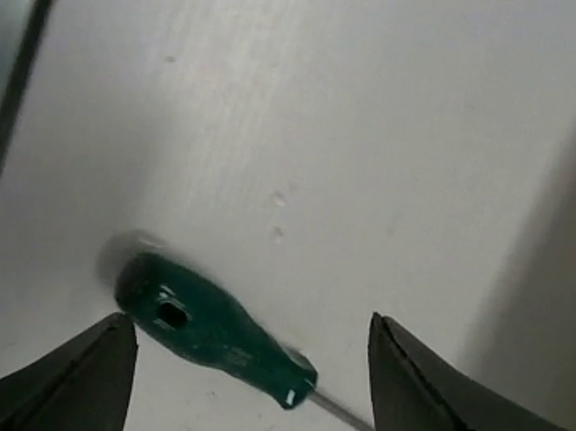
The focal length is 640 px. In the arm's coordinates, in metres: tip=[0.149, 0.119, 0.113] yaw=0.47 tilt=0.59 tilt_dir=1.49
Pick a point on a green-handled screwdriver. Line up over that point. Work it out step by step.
Green-handled screwdriver: pixel (205, 324)
Going straight down, the gripper lands at: (170, 198)
Error right in the image ≈ 0.007 m
Error up in the image ≈ -0.043 m
Image right, in the arm's axes = (cos(yaw), sin(yaw)) = (cos(0.47), sin(0.47)) = (0.892, 0.453)
Image up, in the arm's axes = (-sin(yaw), cos(yaw)) = (-0.453, 0.892)
Move = error right × image right + error up × image up = 0.007 × (0.892, 0.453) + (-0.043) × (-0.453, 0.892) = (0.026, -0.035) m
Target = tip + move = (0.149, 0.119) + (0.026, -0.035) = (0.175, 0.084) m
Distance to move = √(0.026² + (-0.035)²) = 0.044 m
Lined up to begin with (within 0.02 m)? 0.044 ≥ 0.02, so no
